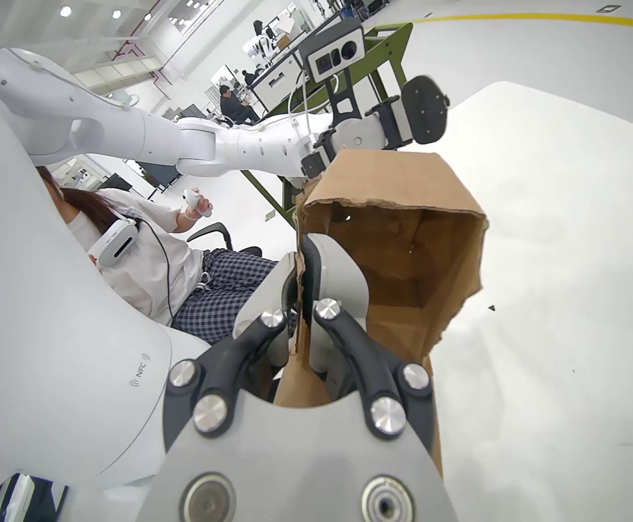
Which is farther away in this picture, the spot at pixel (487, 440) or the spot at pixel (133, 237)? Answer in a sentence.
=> Between the spot at pixel (133, 237) and the spot at pixel (487, 440), the one that lies farther from the camera is the spot at pixel (133, 237).
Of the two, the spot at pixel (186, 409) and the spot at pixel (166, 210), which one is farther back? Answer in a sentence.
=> Of the spot at pixel (186, 409) and the spot at pixel (166, 210), the more distant from the viewpoint is the spot at pixel (166, 210).
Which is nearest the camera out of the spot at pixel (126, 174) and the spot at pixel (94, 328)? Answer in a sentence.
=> Of the spot at pixel (126, 174) and the spot at pixel (94, 328), the one in front from the camera's view is the spot at pixel (94, 328).
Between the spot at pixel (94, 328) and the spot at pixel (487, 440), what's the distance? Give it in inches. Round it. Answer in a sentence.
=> Taking depth into account, the spot at pixel (94, 328) and the spot at pixel (487, 440) are 17 inches apart.
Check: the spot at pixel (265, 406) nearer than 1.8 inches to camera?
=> Nope
